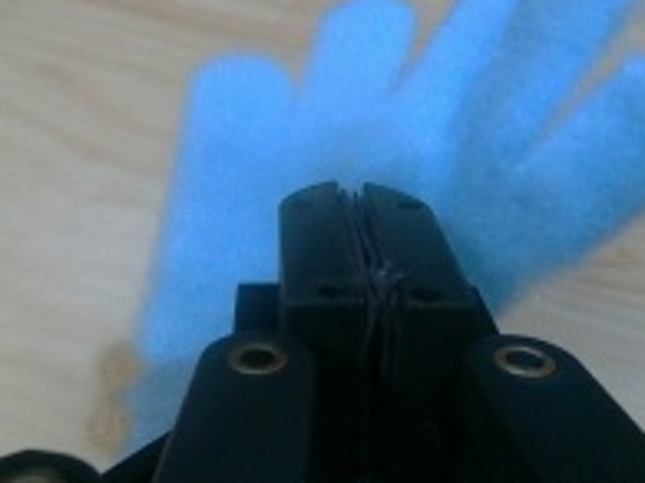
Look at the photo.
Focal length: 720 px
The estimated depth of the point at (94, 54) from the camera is 28cm.
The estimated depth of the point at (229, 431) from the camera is 6cm.
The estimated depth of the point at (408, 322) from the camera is 8cm.
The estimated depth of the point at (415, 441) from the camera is 8cm.
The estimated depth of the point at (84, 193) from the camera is 25cm.
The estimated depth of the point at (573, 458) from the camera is 6cm.
